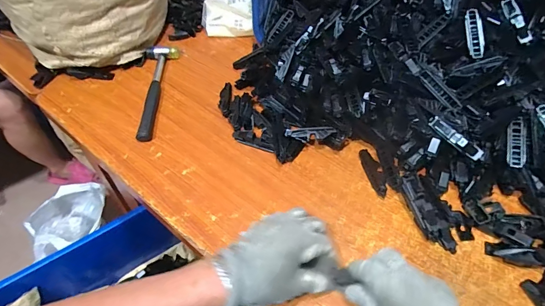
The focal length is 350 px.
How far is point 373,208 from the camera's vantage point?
1.544ft

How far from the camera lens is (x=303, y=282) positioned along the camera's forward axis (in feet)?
1.21

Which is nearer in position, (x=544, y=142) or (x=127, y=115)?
(x=544, y=142)

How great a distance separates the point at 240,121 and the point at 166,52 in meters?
0.25

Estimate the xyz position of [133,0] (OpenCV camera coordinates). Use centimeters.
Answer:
(-24.9, -27.5, 61.6)

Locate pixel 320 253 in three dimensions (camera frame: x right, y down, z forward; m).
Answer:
(0.052, 0.107, 0.372)

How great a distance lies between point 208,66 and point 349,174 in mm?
361

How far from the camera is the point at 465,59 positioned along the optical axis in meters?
0.50

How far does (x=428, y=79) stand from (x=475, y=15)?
0.12 m

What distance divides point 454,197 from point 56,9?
2.218 feet

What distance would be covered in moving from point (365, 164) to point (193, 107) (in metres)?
0.31

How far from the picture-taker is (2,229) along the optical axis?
1.11 meters

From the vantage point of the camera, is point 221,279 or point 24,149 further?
point 24,149

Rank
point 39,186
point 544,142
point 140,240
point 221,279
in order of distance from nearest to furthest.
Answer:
point 221,279 < point 544,142 < point 140,240 < point 39,186

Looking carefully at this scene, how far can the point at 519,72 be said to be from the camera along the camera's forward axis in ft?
1.64

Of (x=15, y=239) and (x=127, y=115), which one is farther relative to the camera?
(x=15, y=239)

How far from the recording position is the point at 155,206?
0.47 m

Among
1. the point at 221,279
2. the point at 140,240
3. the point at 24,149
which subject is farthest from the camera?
the point at 24,149

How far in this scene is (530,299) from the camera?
38.9cm

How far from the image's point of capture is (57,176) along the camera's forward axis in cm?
122.6

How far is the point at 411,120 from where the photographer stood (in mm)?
484

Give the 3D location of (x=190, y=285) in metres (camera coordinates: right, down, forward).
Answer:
(-0.076, 0.123, 0.326)

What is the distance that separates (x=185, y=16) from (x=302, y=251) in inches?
24.50
